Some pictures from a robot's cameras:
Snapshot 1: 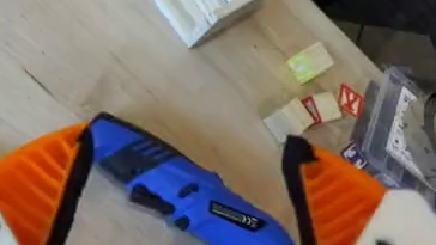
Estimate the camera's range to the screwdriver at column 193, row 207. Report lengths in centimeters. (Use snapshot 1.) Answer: 32cm
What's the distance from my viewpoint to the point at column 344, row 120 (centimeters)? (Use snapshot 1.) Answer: 49cm
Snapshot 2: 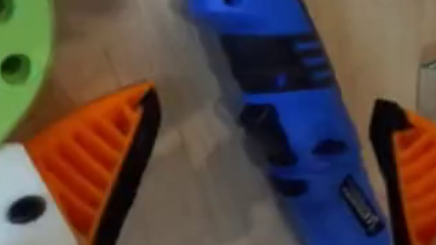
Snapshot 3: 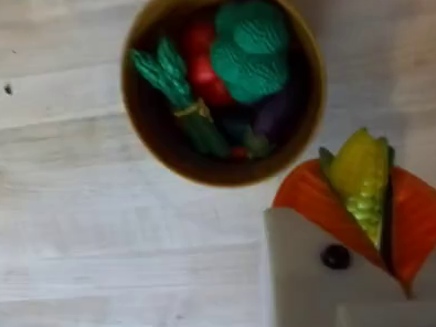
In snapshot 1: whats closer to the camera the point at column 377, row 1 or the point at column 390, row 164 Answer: The point at column 390, row 164
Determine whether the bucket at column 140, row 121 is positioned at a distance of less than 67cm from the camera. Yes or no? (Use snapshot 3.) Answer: Yes
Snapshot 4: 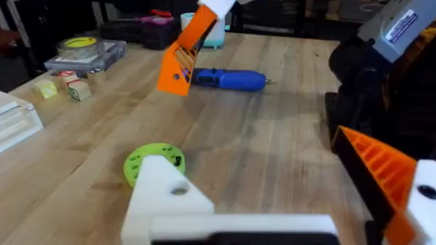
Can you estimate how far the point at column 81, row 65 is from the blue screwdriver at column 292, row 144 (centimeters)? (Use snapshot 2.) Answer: 9cm
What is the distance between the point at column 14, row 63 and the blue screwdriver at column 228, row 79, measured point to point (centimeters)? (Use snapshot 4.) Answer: 341cm
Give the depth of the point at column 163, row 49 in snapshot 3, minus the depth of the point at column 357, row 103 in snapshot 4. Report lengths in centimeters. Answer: -15cm
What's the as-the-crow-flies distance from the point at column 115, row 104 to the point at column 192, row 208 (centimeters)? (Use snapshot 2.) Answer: 7cm
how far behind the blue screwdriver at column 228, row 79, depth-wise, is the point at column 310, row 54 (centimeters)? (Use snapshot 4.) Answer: 21cm
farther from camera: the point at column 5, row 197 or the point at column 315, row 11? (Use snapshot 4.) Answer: The point at column 315, row 11
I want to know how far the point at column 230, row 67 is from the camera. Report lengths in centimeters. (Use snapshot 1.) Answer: 44cm
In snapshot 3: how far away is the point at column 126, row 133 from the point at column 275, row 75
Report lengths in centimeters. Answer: 18cm
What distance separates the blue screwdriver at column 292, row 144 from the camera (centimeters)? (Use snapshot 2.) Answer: 21cm
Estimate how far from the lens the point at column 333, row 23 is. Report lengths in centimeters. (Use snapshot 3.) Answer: 33cm
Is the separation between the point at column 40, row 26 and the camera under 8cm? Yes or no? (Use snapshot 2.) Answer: No
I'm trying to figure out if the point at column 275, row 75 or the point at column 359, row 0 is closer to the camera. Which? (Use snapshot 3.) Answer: The point at column 275, row 75
